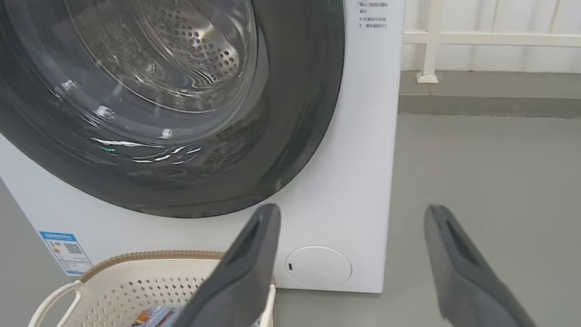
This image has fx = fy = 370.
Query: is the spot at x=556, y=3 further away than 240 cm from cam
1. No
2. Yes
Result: 1. No
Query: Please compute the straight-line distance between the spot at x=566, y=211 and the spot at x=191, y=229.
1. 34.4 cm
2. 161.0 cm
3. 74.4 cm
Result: 3. 74.4 cm
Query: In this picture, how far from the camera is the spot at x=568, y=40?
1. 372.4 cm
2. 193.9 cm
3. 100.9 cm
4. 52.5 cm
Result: 3. 100.9 cm
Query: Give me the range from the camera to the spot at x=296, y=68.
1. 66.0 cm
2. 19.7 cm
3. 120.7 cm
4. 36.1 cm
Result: 4. 36.1 cm
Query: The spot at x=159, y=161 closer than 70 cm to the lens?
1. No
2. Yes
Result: 2. Yes
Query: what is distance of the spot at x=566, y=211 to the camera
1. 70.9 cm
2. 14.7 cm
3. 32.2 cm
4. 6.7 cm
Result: 1. 70.9 cm
